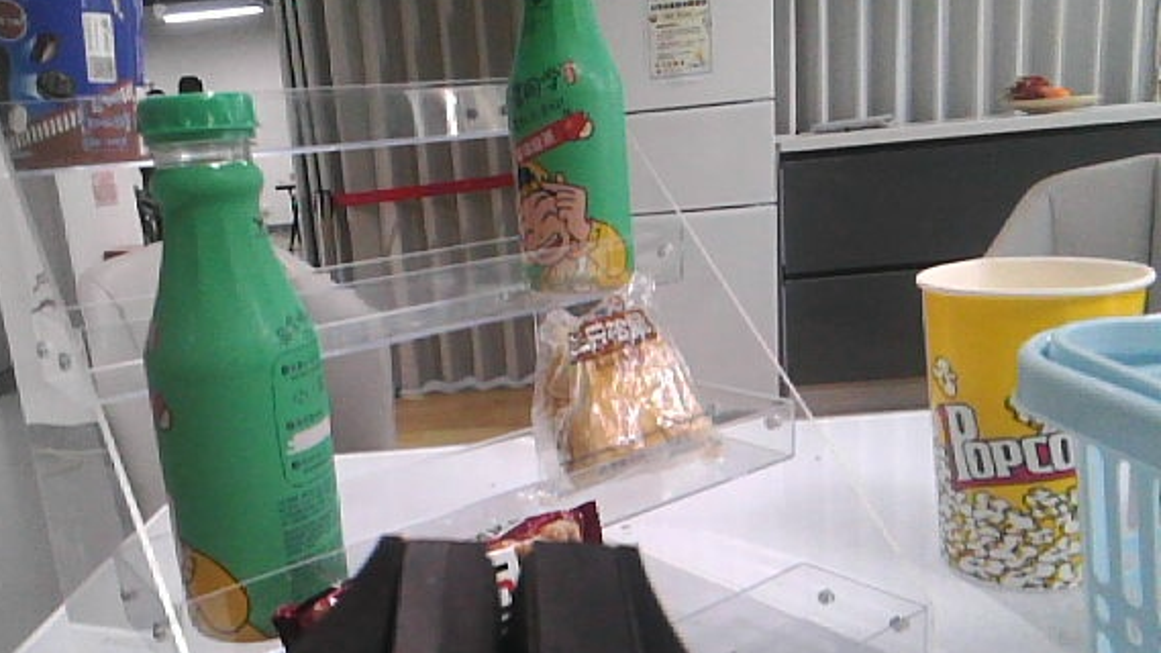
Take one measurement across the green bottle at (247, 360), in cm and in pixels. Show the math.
True size ~ 6.4 cm
Edge pixels: (147, 377), (320, 348)
Size in pixels = sqrt((320 - 147)**2 + (377 - 348)**2) = 175 px
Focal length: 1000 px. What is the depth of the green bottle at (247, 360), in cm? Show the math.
Distance = focal length * true size / size in pixels = 1000 * 6.4 / 175 = 36.6 cm
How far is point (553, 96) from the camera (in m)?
0.532
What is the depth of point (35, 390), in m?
0.492
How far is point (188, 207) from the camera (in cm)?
36.0
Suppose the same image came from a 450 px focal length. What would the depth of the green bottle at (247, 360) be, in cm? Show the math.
Distance = focal length * true size / size in pixels = 450 * 6.4 / 175 = 16.5 cm
